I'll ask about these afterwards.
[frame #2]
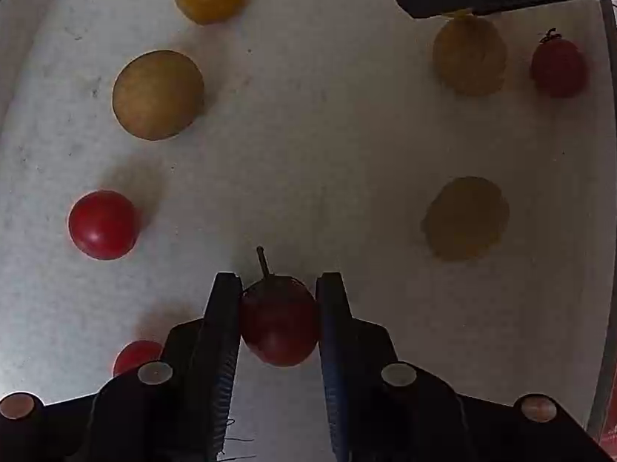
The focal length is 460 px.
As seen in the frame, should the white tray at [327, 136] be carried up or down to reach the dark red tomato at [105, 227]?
down
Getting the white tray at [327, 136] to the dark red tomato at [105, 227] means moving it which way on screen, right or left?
left
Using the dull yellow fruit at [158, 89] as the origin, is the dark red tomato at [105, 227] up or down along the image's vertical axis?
down
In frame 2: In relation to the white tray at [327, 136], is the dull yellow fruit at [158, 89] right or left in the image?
left
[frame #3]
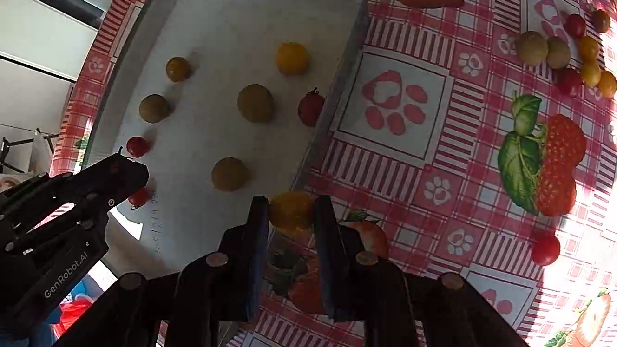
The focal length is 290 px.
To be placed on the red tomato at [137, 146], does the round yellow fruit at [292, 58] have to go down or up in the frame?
down
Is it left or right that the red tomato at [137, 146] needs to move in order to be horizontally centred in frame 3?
right
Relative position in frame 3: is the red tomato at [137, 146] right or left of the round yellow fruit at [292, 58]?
left
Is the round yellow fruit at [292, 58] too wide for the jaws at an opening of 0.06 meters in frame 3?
no
